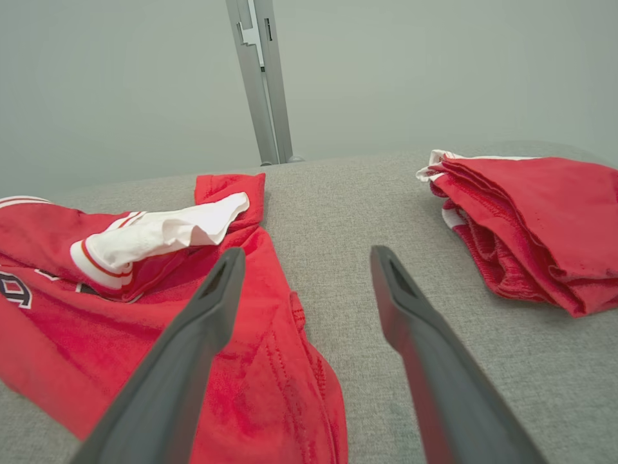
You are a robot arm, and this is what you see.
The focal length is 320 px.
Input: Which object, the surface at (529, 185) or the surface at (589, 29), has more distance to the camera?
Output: The surface at (589, 29)
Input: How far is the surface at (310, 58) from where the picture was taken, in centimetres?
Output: Approximately 59.4 centimeters
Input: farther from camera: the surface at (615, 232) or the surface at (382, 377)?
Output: The surface at (615, 232)
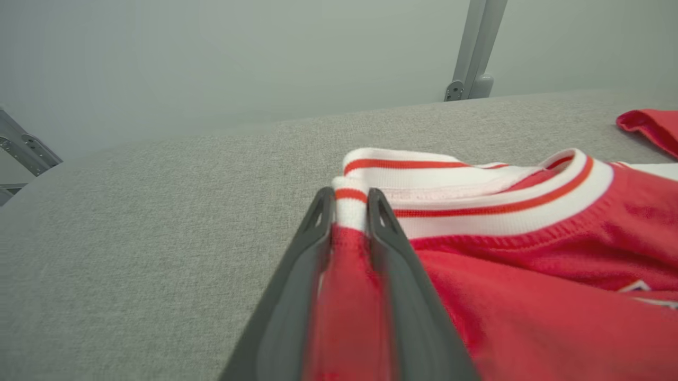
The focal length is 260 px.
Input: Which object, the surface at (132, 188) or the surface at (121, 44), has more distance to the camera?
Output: The surface at (121, 44)
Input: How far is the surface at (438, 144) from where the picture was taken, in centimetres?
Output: Approximately 21.9 centimeters
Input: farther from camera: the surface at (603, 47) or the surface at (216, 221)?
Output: The surface at (603, 47)
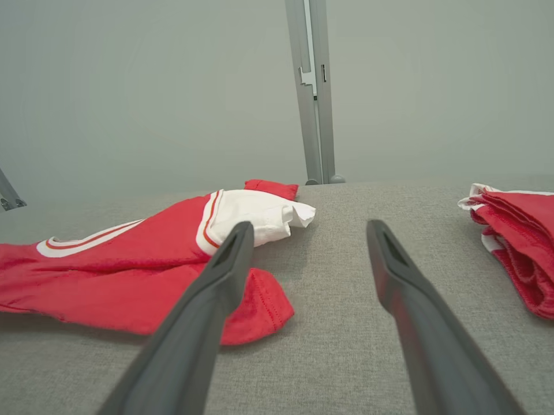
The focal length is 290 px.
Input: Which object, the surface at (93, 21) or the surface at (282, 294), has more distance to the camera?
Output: The surface at (93, 21)
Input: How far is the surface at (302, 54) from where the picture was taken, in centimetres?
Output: Approximately 60.1 centimeters
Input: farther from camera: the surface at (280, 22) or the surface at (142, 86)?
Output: The surface at (142, 86)
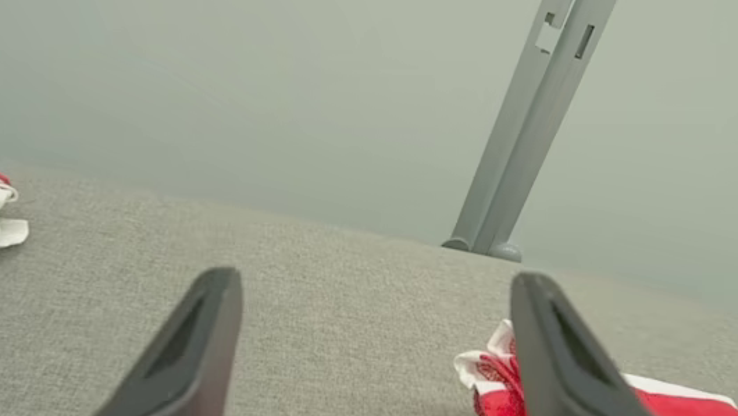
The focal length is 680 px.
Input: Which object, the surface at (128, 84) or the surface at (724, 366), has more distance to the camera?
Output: The surface at (128, 84)
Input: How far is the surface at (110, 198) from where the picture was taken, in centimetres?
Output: Approximately 39.8 centimeters
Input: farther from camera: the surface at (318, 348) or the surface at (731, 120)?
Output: The surface at (731, 120)
